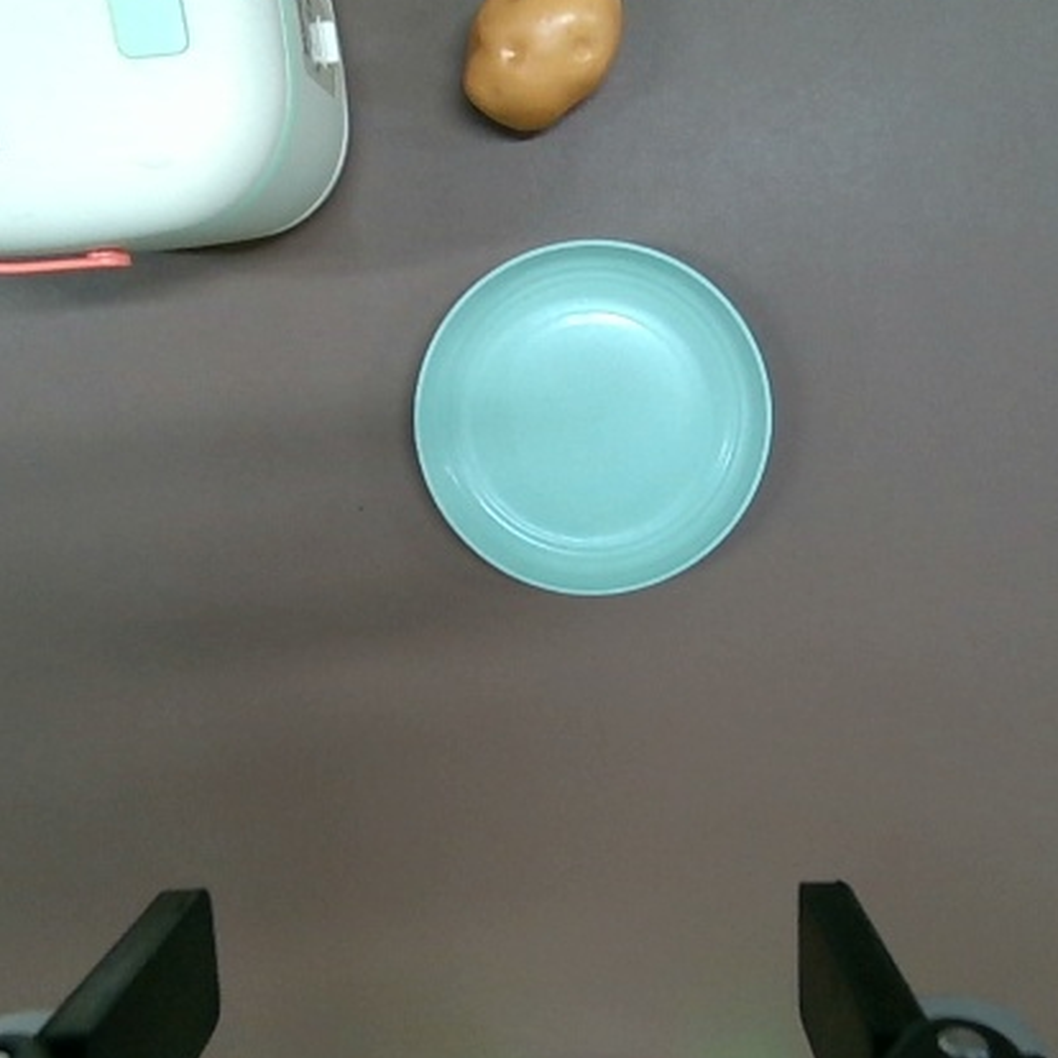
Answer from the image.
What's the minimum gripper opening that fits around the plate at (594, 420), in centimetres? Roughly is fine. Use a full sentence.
The width across the plate at (594, 420) works out to 20 cm.

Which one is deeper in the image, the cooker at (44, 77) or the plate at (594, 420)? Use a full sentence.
Comparing the plate at (594, 420) with the cooker at (44, 77), the object at greater depth is the plate.

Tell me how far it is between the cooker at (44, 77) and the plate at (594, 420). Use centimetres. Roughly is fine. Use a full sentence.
The segment joining the cooker at (44, 77) and the plate at (594, 420) has a length of 31 cm.

